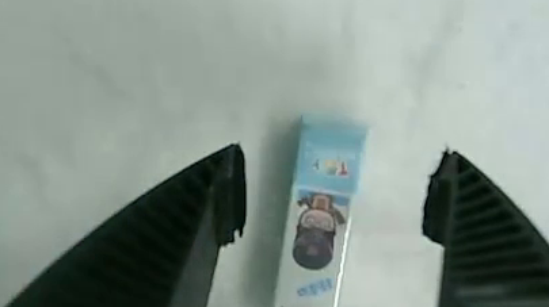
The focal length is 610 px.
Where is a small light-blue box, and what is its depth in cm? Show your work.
Location: (330, 142)
Edge pixels: (285, 238), (346, 247)
Size in pixels = sqrt((346 - 285)**2 + (247 - 238)**2) = 62 px
True size ~ 1.6 cm
Distance from the camera = focal length * true size / size in pixels = 610 * 1.6 / 62 = 15.7 cm
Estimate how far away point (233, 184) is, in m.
0.13
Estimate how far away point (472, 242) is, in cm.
10.0
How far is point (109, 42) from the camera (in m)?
0.17
